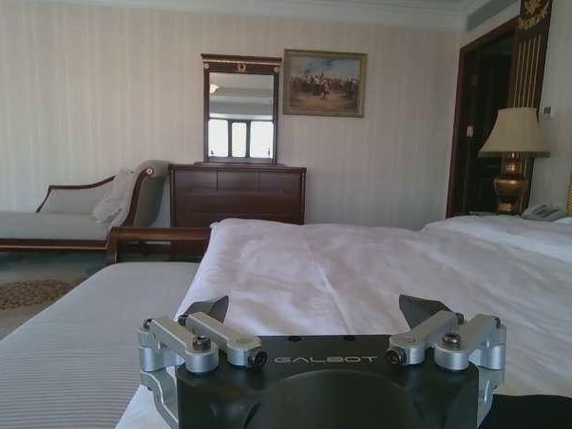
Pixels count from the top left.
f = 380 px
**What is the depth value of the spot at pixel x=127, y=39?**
11.2 feet

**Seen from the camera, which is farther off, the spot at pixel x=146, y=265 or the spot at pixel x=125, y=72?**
the spot at pixel x=125, y=72

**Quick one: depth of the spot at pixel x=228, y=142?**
11.7 feet

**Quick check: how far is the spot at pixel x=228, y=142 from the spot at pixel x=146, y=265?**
7.2 feet

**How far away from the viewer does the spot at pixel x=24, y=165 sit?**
11.4 feet

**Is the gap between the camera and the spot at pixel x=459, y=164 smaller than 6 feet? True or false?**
false

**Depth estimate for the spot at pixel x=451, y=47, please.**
12.0 feet

